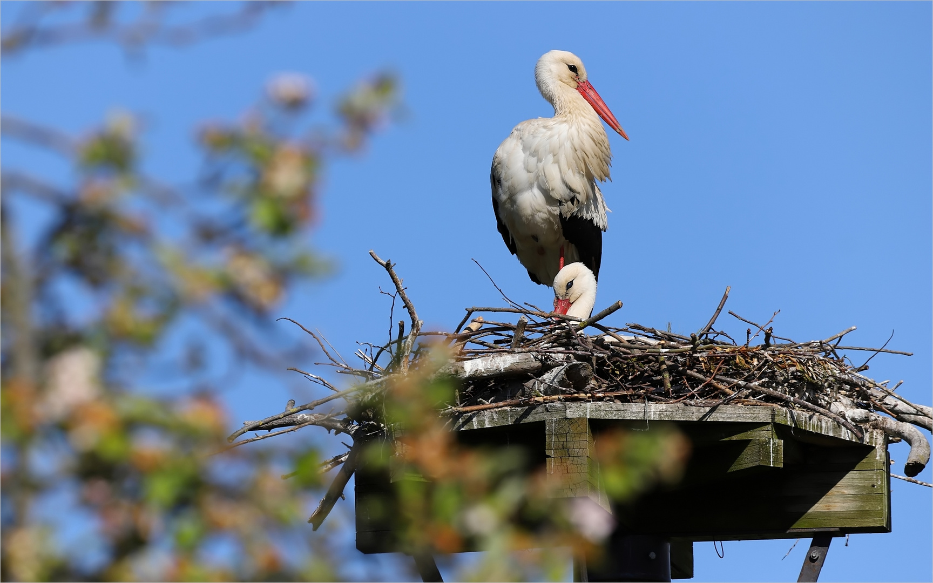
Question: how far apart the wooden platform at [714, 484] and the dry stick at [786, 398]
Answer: 35 centimeters

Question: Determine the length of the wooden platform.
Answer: 123 centimeters

